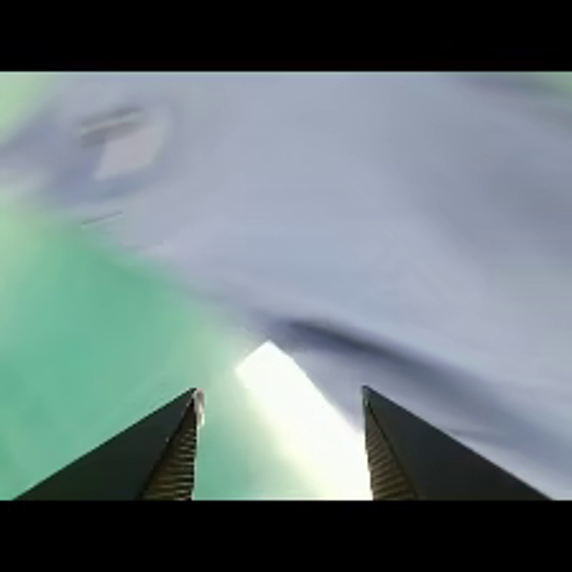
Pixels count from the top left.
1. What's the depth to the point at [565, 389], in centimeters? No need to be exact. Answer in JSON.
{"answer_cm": 28}
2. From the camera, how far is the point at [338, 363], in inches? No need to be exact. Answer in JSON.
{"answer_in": 13}
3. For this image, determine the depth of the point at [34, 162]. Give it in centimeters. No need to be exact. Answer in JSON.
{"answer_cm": 38}
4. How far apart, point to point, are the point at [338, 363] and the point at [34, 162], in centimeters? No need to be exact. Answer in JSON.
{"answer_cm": 23}
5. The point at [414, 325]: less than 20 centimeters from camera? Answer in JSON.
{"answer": false}
